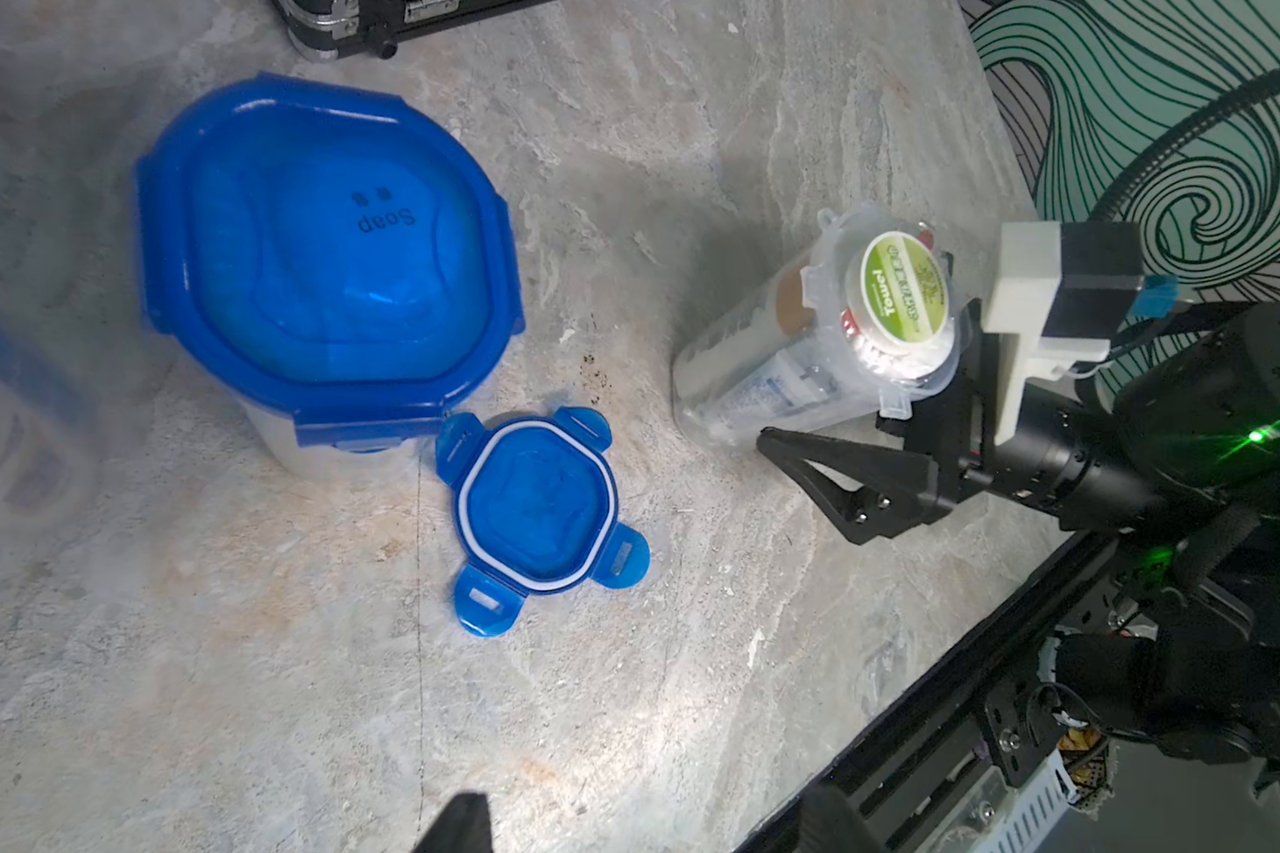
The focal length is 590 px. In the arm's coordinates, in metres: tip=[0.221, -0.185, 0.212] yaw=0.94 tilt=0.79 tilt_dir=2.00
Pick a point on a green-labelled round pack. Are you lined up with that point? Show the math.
Green-labelled round pack: pixel (902, 290)
Spot straight below the gripper: (449, 679)
Error right in the picture: about 0.144 m
Error up in the picture: about 0.146 m
Picture right, in the arm's axes = (cos(yaw), sin(yaw)) = (cos(0.94), sin(0.94)) = (0.590, 0.808)
Picture up, in the arm's axes = (-sin(yaw), cos(yaw)) = (-0.808, 0.590)
Move = error right * picture right + error up * picture up = 0.144 * (0.590, 0.808) + 0.146 * (-0.808, 0.590) = (-0.033, 0.202) m
Goal = tip + move = (0.221, -0.185) + (-0.033, 0.202) = (0.188, 0.017) m
Length of the move = sqrt((-0.033)^2 + 0.202^2) = 0.205 m
Lined up (within 0.02 m)? 0.205 >= 0.02, so no
